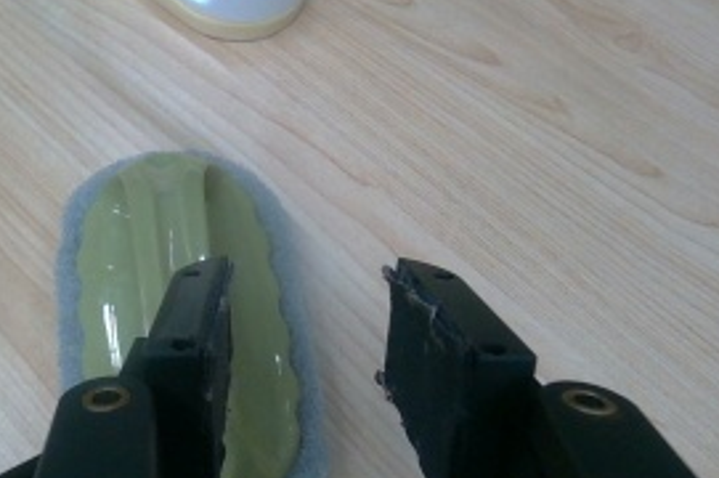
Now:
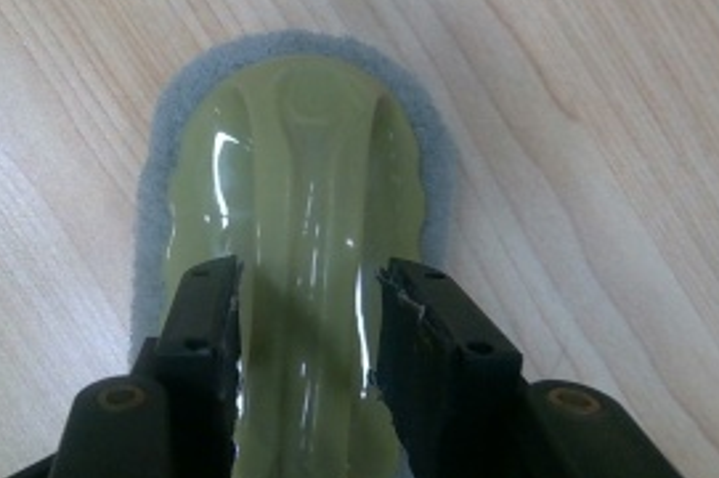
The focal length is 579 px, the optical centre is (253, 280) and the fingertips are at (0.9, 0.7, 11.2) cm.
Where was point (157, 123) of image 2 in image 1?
[64, 223]
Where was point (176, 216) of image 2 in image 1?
[84, 280]
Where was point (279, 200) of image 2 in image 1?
[150, 246]
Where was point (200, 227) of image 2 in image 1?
[102, 280]
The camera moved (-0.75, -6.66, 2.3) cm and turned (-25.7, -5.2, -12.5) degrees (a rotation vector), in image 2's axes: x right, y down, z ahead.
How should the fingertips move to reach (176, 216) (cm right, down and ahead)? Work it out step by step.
In image 1: (84, 280)
Lens distortion: small
Without the rotation = (84, 280) rotated by (25.7, 5.2, 12.5) degrees = (158, -30)
Shift in y = -30 - 216 = -246 px
Pixels from centre = -30 - 280 = -310 px
Depth = (focal length * move down - pixels from centre * move ahead) / shift = (579 * (-6.66) - (-310) * 2.3) / (-246) = (-3856.14 - (-713)) / (-246) = -3143.14 / (-246) = 12.8 cm
Right of the camera = (x - centre x) * depth / focal length = (176 - 253) * 12.8 / 579 = -1.7 cm
Down from the camera = (y - centre y) * depth / focal length = (216 - 280) * 12.8 / 579 = -1.4 cm
From the fingertips = (right, down, depth) - fingertips = (-1.7, -1.4, 12.8) - (0.9, 0.7, 11.2) = (-2.6, -2.1, 1.6) cm
Between the fingers? no
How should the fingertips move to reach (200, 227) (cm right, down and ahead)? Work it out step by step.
In image 1: (102, 280)
Lens distortion: small
Without the rotation = (102, 280) rotated by (25.7, 5.2, 12.5) degrees = (177, -26)
Shift in y = -26 - 227 = -253 px
Pixels from centre = -26 - 280 = -306 px
Depth = (focal length * move down - pixels from centre * move ahead) / shift = (579 * (-6.66) - (-306) * 2.3) / (-253) = (-3856.14 - (-703.8)) / (-253) = -3152.34 / (-253) = 12.5 cm
Right of the camera = (x - centre x) * depth / focal length = (200 - 253) * 12.5 / 579 = -1.1 cm
Down from the camera = (y - centre y) * depth / focal length = (227 - 280) * 12.5 / 579 = -1.1 cm
From the fingertips = (right, down, depth) - fingertips = (-1.1, -1.1, 12.5) - (0.9, 0.7, 11.2) = (-2.0, -1.8, 1.3) cm
Between the fingers? no
